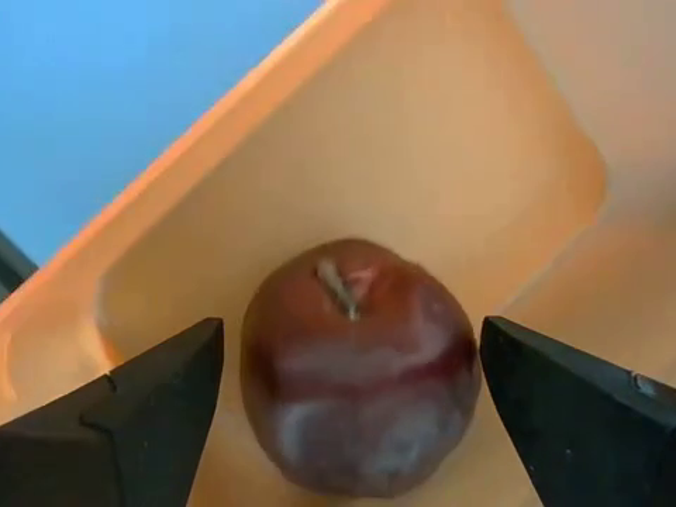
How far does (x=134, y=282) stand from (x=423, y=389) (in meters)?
0.095

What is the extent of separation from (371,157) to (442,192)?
0.030m

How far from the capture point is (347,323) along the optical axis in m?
0.103

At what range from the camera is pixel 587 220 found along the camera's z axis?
0.599ft

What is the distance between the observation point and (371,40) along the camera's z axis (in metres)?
0.148

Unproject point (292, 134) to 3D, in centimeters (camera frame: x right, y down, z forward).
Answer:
(-1.5, -3.9, 14.8)

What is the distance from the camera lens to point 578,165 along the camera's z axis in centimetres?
17.6

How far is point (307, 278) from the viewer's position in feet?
0.370

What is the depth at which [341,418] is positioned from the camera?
9.6 cm

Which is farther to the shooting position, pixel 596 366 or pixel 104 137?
pixel 104 137

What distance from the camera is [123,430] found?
0.058 m

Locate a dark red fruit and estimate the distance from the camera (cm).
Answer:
[362, 373], 9.7 cm

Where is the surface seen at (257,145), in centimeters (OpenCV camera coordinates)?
(-2.7, -3.5, 14.6)

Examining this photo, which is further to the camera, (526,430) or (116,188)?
(116,188)

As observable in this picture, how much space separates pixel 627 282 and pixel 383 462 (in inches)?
4.80

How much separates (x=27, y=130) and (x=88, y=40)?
0.111 ft

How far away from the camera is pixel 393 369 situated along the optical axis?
98mm

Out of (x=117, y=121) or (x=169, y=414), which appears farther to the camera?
(x=117, y=121)
